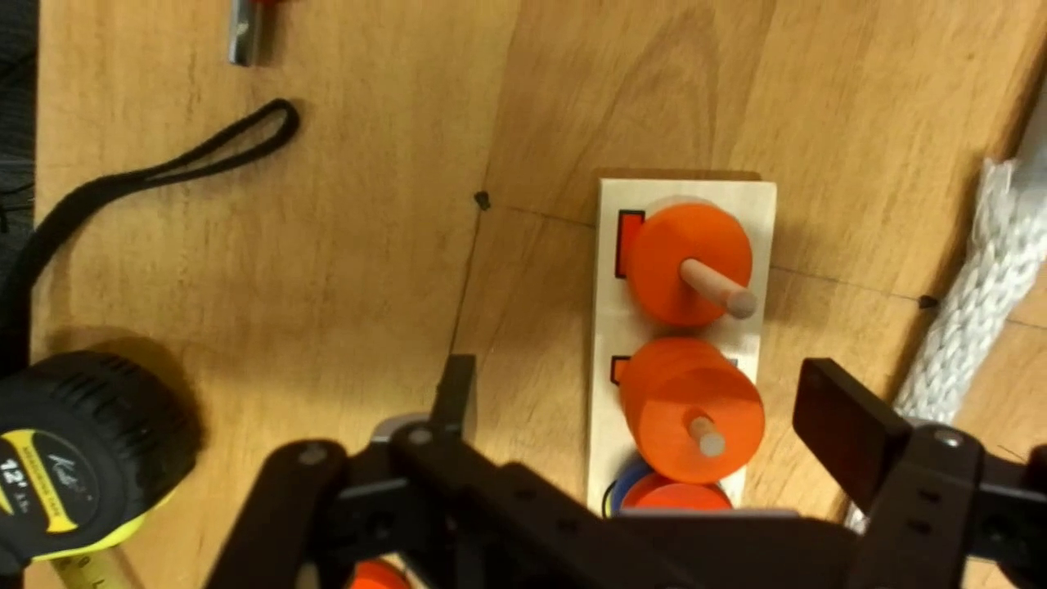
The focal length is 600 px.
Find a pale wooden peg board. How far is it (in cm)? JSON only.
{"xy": [608, 424], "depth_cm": 20.5}
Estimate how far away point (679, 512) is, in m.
0.099
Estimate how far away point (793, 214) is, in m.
0.195
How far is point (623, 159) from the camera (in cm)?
19.1
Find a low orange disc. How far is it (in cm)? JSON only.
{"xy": [677, 255], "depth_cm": 17.7}
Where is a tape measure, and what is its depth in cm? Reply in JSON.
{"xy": [77, 450], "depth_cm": 17.7}
